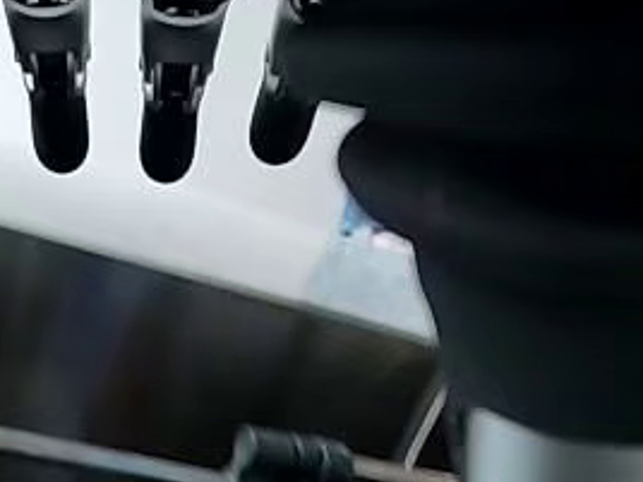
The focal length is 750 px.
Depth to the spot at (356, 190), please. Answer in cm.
The camera sees the spot at (356, 190) at a depth of 7.7 cm.

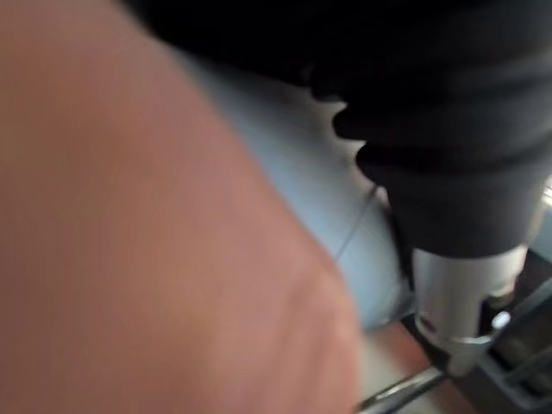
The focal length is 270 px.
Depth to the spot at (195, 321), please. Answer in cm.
The camera sees the spot at (195, 321) at a depth of 7.8 cm.

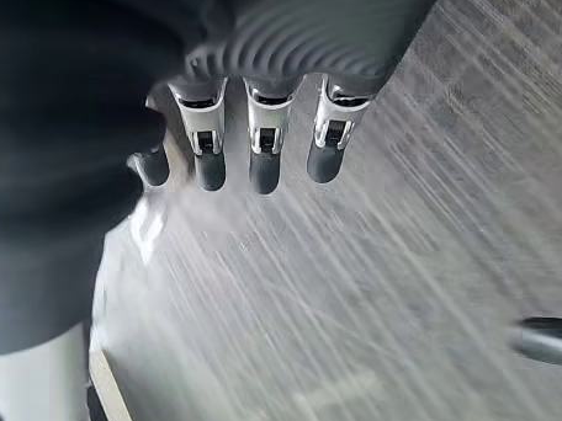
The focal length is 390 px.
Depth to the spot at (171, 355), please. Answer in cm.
The camera sees the spot at (171, 355) at a depth of 142.8 cm.

